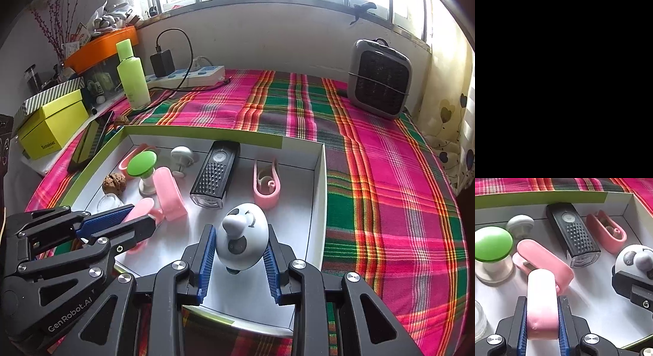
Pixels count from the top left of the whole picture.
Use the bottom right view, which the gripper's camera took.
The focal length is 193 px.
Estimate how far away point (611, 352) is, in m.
0.067
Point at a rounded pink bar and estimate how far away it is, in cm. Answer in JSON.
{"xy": [541, 303], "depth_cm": 10.6}
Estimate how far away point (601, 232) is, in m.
0.182
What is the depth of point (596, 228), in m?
0.187
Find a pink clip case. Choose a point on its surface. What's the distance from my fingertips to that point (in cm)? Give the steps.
Where the fingertips would meet: at (541, 303), depth ≈ 13.1 cm
Pink clip case: at (544, 264), depth ≈ 13.6 cm
Ahead = object depth - fingertip depth = 13.6 - 13.1 = 0.5 cm
Right of the fingertips ≈ 0.3 cm
Down from the fingertips ≈ -2.7 cm
Total distance = √(ahead² + right² + down²) = √(0.5² + 0.3² + (-2.7)²) = 2.8 cm
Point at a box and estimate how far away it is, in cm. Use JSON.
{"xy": [510, 196], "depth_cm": 17.1}
